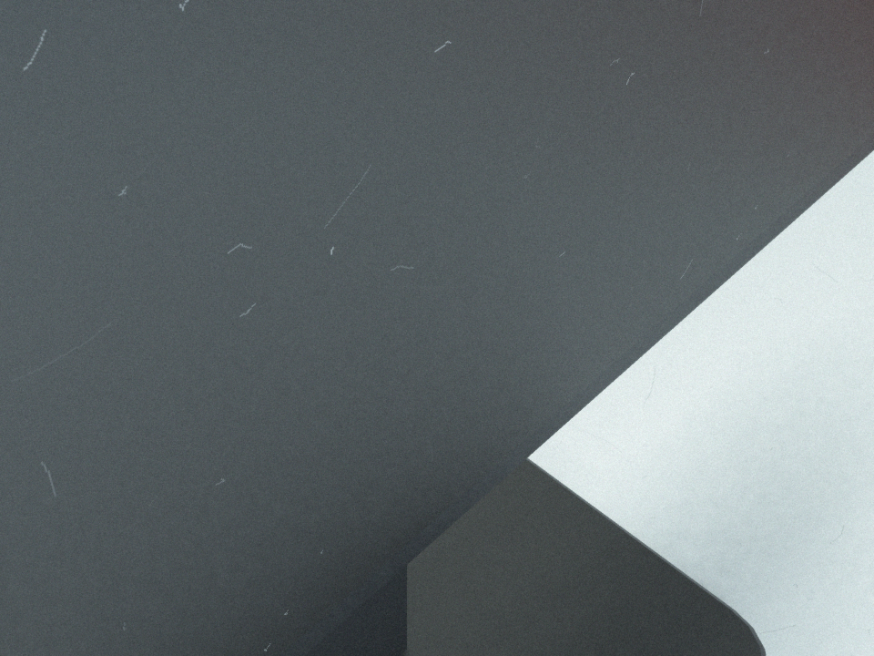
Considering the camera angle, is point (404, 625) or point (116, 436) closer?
point (116, 436)

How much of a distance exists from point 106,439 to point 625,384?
312mm

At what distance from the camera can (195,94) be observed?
27.0cm

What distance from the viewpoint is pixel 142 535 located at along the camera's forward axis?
1.089 ft

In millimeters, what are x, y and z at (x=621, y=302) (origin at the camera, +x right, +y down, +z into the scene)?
(52, -7, 458)

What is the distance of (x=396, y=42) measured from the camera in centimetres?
30.6

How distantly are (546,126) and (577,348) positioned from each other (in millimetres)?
99

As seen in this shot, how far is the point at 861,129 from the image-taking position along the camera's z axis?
534 millimetres

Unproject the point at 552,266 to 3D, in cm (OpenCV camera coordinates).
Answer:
(2.9, -1.5, 41.1)

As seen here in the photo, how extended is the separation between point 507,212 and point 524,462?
0.624 ft

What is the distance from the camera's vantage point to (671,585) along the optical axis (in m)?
0.521

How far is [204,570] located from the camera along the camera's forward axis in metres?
0.359

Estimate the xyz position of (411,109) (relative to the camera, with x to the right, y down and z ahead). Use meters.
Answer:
(-0.005, -0.043, 0.322)

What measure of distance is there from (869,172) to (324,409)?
372 mm

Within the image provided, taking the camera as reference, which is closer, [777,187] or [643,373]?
[777,187]

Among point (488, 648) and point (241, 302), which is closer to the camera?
point (241, 302)

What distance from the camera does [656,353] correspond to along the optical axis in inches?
23.54

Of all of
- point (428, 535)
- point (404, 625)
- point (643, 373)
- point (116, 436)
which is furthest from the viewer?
point (643, 373)

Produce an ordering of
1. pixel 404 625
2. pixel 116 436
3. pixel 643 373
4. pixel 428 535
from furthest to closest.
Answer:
pixel 643 373 → pixel 404 625 → pixel 428 535 → pixel 116 436

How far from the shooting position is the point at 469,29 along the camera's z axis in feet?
1.059

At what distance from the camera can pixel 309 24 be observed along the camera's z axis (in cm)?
28.3

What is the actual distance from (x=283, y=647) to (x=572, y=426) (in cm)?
19.1

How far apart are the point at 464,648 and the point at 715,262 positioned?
0.464 ft
